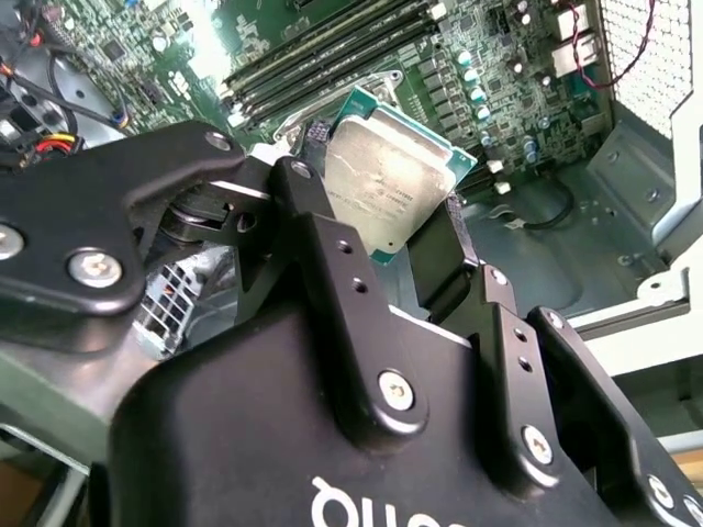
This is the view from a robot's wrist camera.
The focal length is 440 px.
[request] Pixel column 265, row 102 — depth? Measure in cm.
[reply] Roughly 30.4 cm from the viewpoint.
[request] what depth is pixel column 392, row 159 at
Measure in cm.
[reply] Looks like 13.9 cm.
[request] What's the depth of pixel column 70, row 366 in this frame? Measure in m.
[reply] 0.061 m from the camera.
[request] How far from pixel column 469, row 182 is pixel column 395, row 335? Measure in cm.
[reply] Roughly 28.5 cm in a straight line.
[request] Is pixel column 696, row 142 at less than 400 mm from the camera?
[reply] yep
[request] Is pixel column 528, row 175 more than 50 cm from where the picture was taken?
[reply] nope
